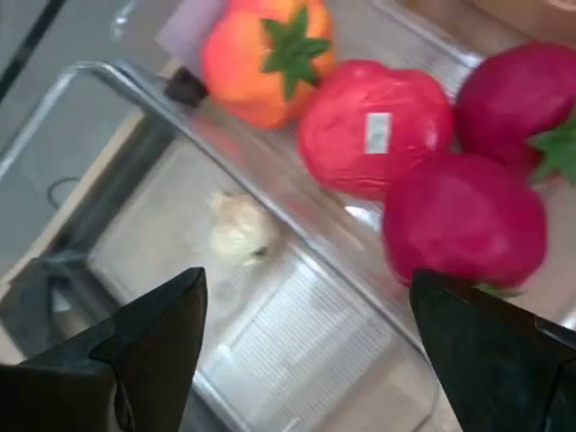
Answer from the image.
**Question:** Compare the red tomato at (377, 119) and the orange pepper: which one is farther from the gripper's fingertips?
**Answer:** The orange pepper

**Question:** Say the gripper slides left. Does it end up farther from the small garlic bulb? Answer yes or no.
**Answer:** No

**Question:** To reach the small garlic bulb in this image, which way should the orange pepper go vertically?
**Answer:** Down

